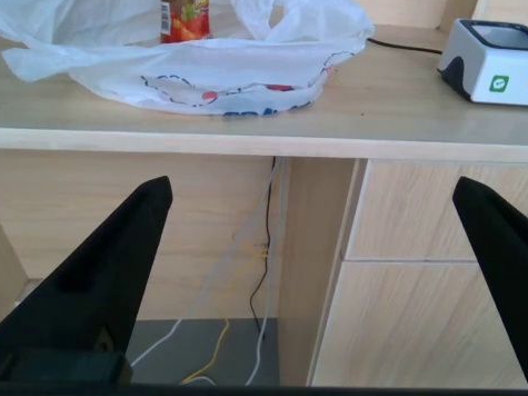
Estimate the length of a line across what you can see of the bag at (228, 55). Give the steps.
Physical span ≈ 30.3 cm
Opposite edges: (2, 55), (355, 55)
Apparent span = 355 - 2 = 353 px
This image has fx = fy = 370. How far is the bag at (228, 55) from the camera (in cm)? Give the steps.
Depth = focal length × physical span / apparent span = 370 × 30.3 / 353 = 31.8 cm
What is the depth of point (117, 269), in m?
0.09
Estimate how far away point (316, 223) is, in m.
0.53
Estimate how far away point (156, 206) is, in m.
0.12
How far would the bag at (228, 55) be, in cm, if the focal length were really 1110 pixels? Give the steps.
Depth = focal length × physical span / apparent span = 1110 × 30.3 / 353 = 95.3 cm
